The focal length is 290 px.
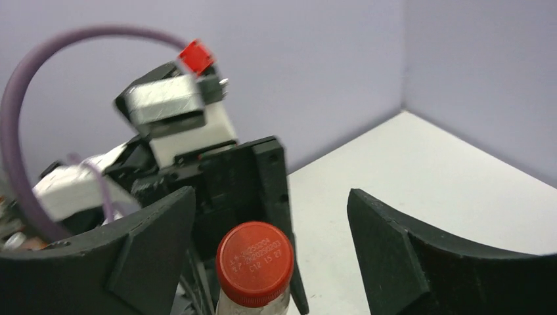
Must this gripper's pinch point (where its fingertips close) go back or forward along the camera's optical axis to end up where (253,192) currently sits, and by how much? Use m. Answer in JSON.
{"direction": "forward", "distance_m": 0.082}

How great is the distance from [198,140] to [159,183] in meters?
0.043

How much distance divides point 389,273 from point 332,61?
0.749 m

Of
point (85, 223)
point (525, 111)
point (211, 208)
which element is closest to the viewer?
point (211, 208)

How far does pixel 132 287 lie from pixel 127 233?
0.64 inches

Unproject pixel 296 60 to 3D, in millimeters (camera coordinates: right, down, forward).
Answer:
(52, -248, 726)

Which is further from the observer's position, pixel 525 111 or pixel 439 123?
pixel 439 123

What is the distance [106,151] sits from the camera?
644mm

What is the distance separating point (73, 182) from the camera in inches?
14.17

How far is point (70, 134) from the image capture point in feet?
1.953

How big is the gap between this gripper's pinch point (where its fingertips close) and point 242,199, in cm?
8.7

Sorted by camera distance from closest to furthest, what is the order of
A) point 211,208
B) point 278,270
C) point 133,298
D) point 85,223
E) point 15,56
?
point 133,298 → point 278,270 → point 211,208 → point 85,223 → point 15,56

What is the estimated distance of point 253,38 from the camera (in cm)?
65.3

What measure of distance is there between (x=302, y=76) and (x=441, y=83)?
1.292 ft

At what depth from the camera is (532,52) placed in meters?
0.554

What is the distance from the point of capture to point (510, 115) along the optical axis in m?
0.656

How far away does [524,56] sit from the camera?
570 mm

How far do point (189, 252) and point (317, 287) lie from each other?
0.496 meters

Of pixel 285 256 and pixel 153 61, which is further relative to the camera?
pixel 153 61

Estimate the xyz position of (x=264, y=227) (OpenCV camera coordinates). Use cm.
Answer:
(-0.6, 3.7, 15.1)

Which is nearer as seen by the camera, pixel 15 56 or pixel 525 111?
pixel 15 56

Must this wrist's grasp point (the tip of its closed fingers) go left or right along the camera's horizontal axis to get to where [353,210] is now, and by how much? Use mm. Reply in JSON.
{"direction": "right", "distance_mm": 40}

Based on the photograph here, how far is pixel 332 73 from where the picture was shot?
31.21 inches

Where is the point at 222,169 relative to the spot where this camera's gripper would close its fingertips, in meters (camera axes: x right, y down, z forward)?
(-0.037, -0.009, 0.064)

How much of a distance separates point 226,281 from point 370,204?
0.249 ft

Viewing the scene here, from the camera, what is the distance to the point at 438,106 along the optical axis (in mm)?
840

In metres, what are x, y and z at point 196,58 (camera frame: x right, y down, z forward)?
(-0.052, -0.064, 0.184)
